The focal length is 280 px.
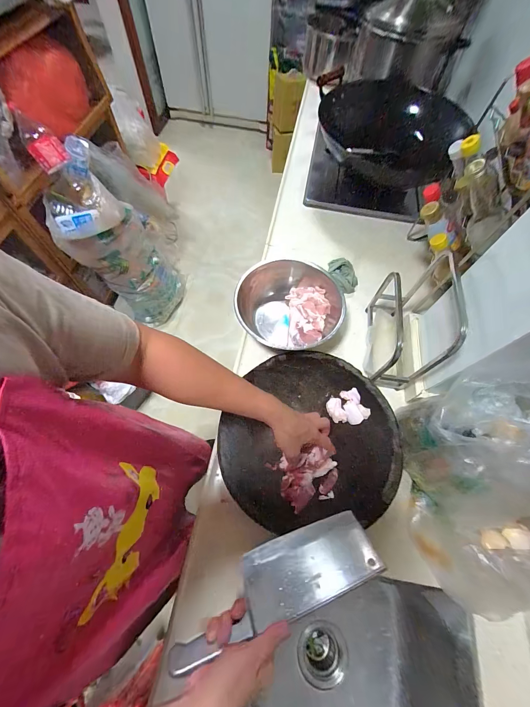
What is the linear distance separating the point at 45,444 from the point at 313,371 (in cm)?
49.8

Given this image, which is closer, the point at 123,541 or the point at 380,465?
the point at 123,541

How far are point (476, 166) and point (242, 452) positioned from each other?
63.6 centimetres

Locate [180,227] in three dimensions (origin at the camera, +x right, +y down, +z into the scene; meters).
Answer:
(-0.571, -0.850, 1.860)

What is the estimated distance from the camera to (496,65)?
857mm

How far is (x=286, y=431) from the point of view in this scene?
0.45m

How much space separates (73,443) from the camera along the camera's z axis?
240 millimetres

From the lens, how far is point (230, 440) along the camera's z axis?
21.61 inches

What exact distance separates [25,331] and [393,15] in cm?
114.8

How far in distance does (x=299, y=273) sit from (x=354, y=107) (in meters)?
0.73

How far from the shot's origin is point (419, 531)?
50.9 cm

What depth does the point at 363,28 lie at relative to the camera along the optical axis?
79.1 cm

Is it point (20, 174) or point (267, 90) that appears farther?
point (267, 90)

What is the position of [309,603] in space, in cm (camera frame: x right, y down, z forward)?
(6.3, 35.3, 39.0)

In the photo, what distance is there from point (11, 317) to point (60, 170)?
123.3 cm

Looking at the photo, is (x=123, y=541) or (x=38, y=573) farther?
(x=123, y=541)

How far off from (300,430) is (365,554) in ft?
0.70

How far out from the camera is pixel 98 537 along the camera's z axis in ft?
0.78

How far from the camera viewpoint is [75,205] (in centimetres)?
113.6

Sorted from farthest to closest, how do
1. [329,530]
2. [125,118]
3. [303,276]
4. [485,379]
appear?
[125,118] → [303,276] → [329,530] → [485,379]

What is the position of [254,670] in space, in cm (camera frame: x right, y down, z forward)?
(-1.3, 38.1, 33.1)

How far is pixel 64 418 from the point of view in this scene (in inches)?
9.41

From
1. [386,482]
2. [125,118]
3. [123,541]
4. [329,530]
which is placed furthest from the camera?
[125,118]
